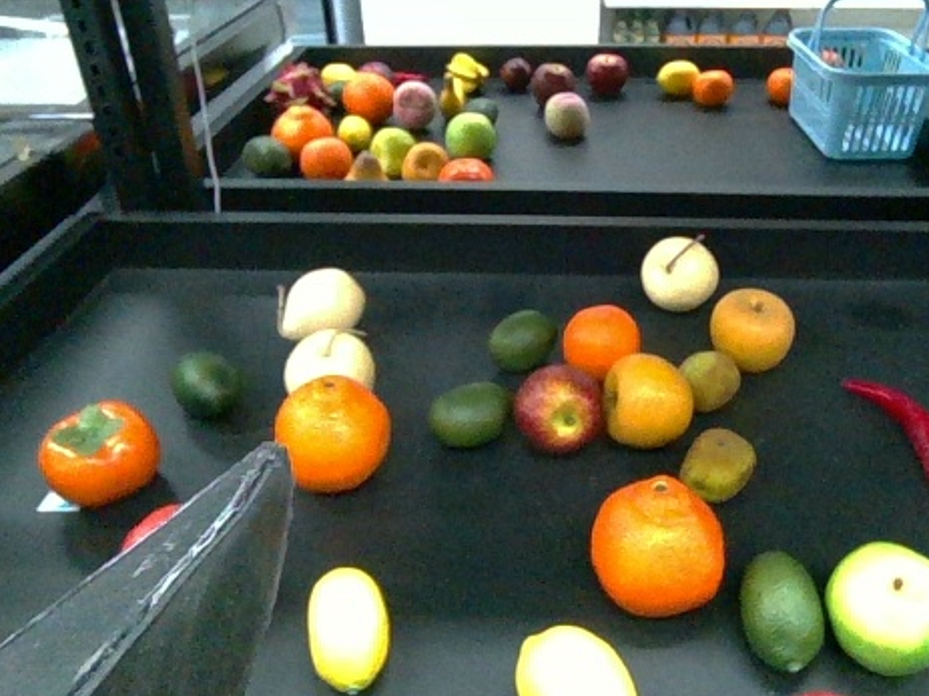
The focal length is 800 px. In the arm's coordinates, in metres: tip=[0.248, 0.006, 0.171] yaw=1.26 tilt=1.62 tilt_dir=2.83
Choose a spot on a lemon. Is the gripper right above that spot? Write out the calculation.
Lemon: at (574, 686)
Where the gripper would land: below the image
Error right in the image ≈ 0.000 m
Error up in the image ≈ 0.249 m
Image right, in the arm's axes = (cos(yaw), sin(yaw)) = (cos(1.26), sin(1.26)) = (0.306, 0.952)
Image up, in the arm's axes = (-sin(yaw), cos(yaw)) = (-0.952, 0.306)
Move = error right × image right + error up × image up = 0.000 × (0.306, 0.952) + 0.249 × (-0.952, 0.306) = (-0.237, 0.076) m
New position = tip + move = (0.248, 0.006) + (-0.237, 0.076) = (0.011, 0.082) m
Distance to move = √((-0.237)² + 0.076²) = 0.249 m
Lined up (within 0.02 m)? 0.249 ≥ 0.02, so no
